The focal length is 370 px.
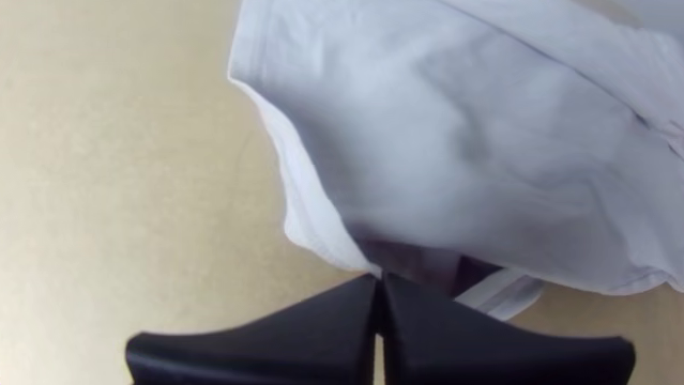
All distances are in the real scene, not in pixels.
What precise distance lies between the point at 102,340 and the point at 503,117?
0.777 feet

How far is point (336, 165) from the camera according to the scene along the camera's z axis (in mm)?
169

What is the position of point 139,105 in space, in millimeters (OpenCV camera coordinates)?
(-103, -43, 163)

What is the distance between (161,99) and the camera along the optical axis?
16.7 cm

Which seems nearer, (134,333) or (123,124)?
(134,333)

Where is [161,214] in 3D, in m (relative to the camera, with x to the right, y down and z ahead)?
(-0.079, 0.010, 0.147)

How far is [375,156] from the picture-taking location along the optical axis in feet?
0.578

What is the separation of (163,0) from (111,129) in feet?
0.322

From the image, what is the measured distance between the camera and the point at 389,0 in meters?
0.231

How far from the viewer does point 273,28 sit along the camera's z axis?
0.200 meters

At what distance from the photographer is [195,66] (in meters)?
0.179

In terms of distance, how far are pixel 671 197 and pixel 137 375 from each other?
1.146 ft

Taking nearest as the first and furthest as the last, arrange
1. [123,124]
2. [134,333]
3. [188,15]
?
[134,333], [123,124], [188,15]

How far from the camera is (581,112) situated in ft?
0.720

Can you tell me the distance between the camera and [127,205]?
0.474 feet

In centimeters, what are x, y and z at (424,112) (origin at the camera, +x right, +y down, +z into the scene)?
(4.3, -4.2, 18.9)

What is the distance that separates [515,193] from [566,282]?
0.194 ft

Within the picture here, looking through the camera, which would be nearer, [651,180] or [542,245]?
[542,245]

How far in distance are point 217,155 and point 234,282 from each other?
5.8 cm

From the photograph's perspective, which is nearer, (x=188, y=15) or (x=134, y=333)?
(x=134, y=333)

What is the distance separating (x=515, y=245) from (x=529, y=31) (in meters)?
0.175

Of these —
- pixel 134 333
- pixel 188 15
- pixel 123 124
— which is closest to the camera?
pixel 134 333

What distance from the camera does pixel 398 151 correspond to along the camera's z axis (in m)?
0.179
